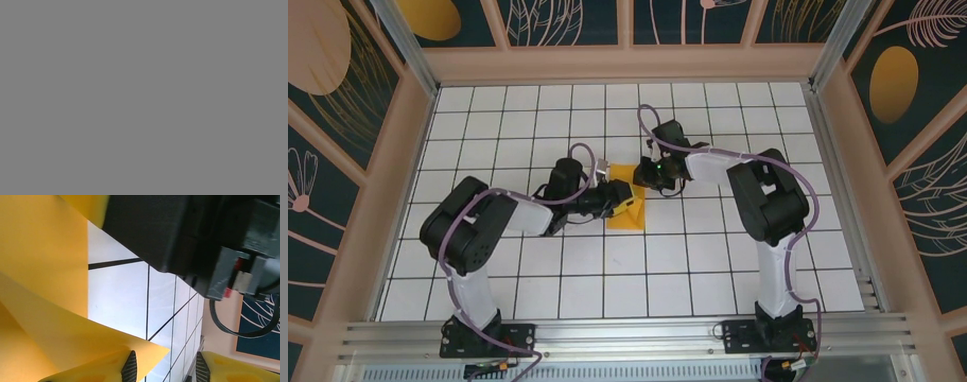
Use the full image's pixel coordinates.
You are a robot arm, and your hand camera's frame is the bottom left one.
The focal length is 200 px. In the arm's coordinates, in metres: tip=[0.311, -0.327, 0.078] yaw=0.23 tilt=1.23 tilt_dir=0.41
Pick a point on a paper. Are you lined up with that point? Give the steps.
Paper: pixel (46, 264)
Where the gripper would land if it went straight down: (54, 333)
Gap right in the image ≈ 0.002 m
Gap up in the image ≈ 0.041 m
Image right, in the arm's axes = (cos(yaw), sin(yaw)) = (cos(0.23), sin(0.23)) = (0.974, 0.228)
Image up, in the arm's axes = (-sin(yaw), cos(yaw)) = (-0.228, 0.974)
Move = gap right × image right + gap up × image up = 0.002 × (0.974, 0.228) + 0.041 × (-0.228, 0.974) = (-0.007, 0.040) m
Target = tip + move = (0.311, -0.327) + (-0.007, 0.040) = (0.304, -0.287) m
Length of the move = √((-0.007)² + 0.040²) = 0.041 m
Lined up (within 0.02 m)? 0.041 ≥ 0.02, so no
